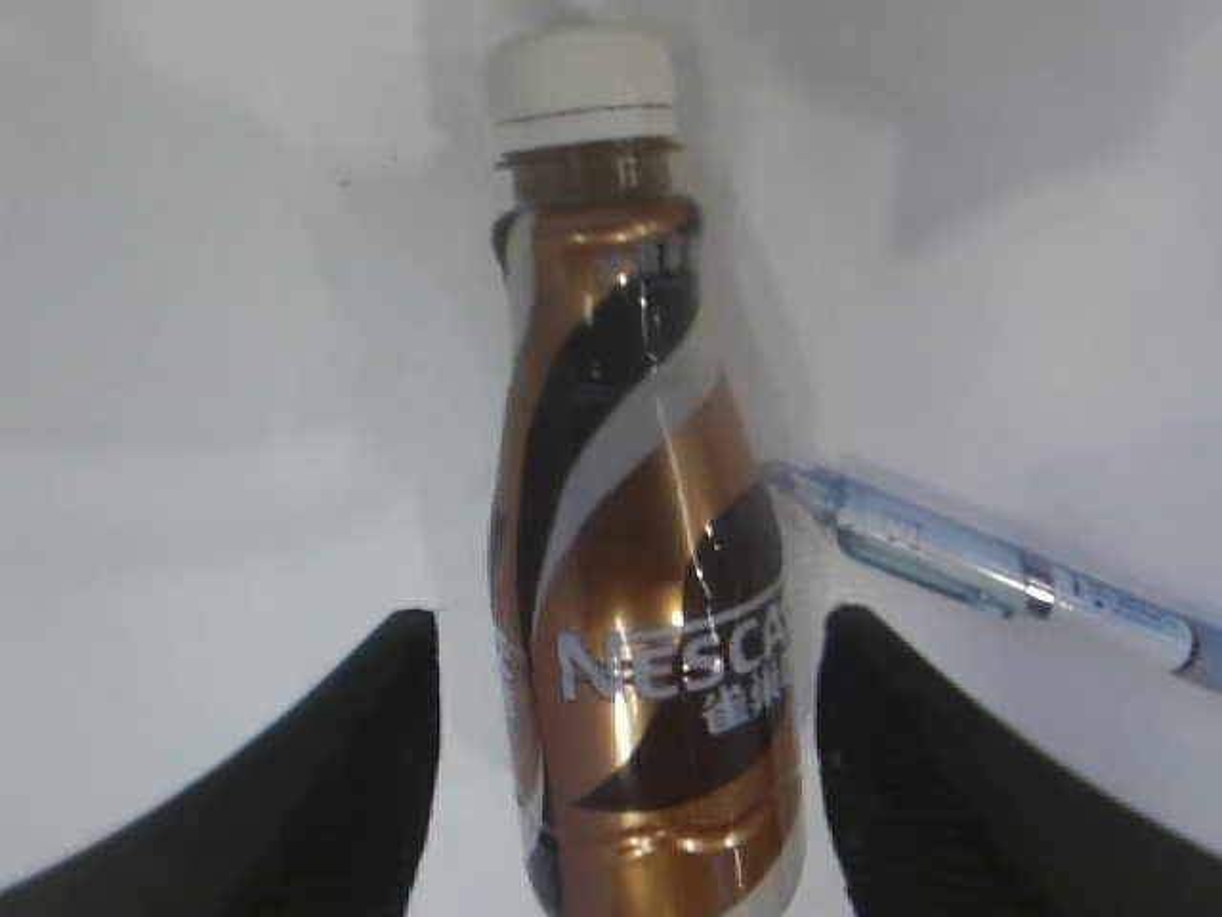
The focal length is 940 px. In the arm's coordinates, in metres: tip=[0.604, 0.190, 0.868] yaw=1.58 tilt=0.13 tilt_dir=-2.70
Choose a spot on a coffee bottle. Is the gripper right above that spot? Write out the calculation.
Coffee bottle: at (640, 575)
Where the gripper would land: (639, 569)
Offset right in the image ≈ 0.001 m
Offset up in the image ≈ -0.002 m
Image right, in the arm's axes = (cos(yaw), sin(yaw)) = (cos(1.58), sin(1.58)) = (-0.009, 1.000)
Image up, in the arm's axes = (-sin(yaw), cos(yaw)) = (-1.000, -0.009)
Move = offset right × image right + offset up × image up = 0.001 × (-0.009, 1.000) + (-0.002) × (-1.000, -0.009) = (0.002, 0.001) m
Goal = tip + move = (0.604, 0.190) + (0.002, 0.001) = (0.606, 0.191) m
Length of the move = √(0.002² + 0.001²) = 0.002 m
Lined up (within 0.02 m)? 0.002 < 0.02, so yes
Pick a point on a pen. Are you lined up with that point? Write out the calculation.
Pen: at (1012, 575)
Where the gripper would land: (639, 569)
Offset right in the image ≈ 0.079 m
Offset up in the image ≈ -0.019 m
Image right, in the arm's axes = (cos(yaw), sin(yaw)) = (cos(1.58), sin(1.58)) = (-0.009, 1.000)
Image up, in the arm's axes = (-sin(yaw), cos(yaw)) = (-1.000, -0.009)
Move = offset right × image right + offset up × image up = 0.079 × (-0.009, 1.000) + (-0.019) × (-1.000, -0.009) = (0.018, 0.079) m
Goal = tip + move = (0.604, 0.190) + (0.018, 0.079) = (0.622, 0.269) m
Length of the move = √(0.018² + 0.079²) = 0.081 m
Lined up (within 0.02 m)? 0.081 ≥ 0.02, so no
